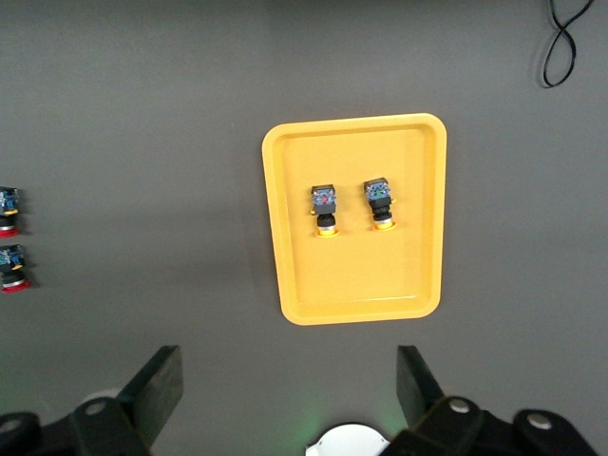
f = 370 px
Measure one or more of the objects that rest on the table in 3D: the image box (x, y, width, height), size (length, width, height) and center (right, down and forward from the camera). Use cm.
yellow plastic tray: [262, 114, 184, 211]; [33.2, 26.5, 3.1]; [8.4, -0.1, 58.5] cm

